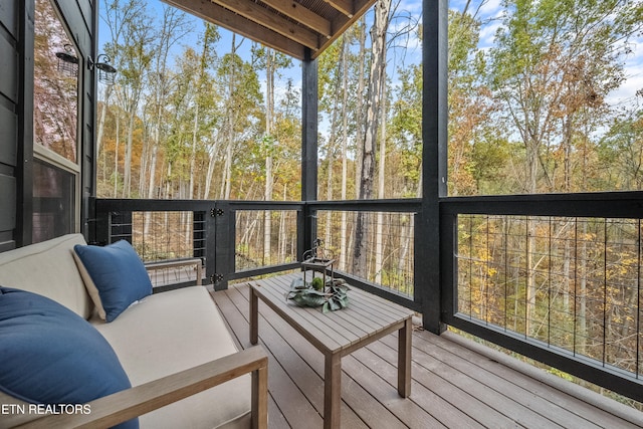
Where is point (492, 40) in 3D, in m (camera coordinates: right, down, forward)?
(2.66, -2.70, 3.86)

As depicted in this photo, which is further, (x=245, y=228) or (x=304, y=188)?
(x=245, y=228)

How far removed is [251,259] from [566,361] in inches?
137

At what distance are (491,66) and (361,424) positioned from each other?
5039 millimetres

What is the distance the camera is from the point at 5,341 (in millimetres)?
460

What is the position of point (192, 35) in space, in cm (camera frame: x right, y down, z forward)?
(-257, -357, 495)

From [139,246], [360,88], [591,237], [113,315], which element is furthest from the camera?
[360,88]

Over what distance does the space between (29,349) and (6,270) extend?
0.57 metres

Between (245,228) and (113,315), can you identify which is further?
(245,228)

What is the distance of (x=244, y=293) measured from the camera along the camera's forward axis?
9.11 ft

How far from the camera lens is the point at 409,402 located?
4.18 ft

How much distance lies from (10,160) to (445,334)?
2.76m

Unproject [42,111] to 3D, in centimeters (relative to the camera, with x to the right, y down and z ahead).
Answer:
(-160, -60, 143)

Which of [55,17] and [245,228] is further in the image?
[245,228]

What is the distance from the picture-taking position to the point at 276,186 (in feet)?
22.3

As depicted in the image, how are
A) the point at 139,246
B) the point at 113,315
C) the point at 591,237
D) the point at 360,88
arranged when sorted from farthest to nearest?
1. the point at 360,88
2. the point at 139,246
3. the point at 591,237
4. the point at 113,315

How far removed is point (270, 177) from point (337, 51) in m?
3.12

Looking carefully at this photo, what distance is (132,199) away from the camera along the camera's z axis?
2.47 m

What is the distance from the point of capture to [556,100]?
3.42 metres

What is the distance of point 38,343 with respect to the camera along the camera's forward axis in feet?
1.65

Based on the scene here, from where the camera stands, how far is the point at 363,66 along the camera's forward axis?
16.6 feet

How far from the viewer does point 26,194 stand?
1.18 metres

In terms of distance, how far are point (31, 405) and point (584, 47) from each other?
5.07 meters
